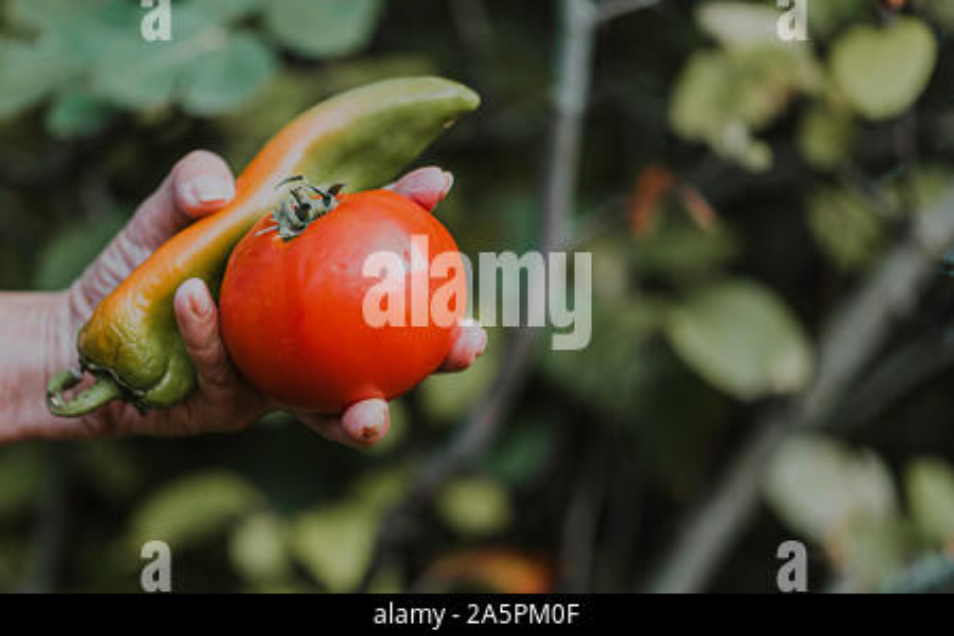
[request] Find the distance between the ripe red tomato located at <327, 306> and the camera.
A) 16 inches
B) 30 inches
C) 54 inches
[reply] A)
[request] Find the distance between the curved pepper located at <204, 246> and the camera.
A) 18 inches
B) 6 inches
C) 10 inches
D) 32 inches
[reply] A)
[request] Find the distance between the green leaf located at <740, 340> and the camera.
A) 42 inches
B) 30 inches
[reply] B)
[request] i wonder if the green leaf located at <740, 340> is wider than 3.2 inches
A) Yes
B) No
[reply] B)
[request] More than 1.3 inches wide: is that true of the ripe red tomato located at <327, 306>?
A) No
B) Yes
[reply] B)
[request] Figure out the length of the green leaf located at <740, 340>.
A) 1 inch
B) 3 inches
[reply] B)
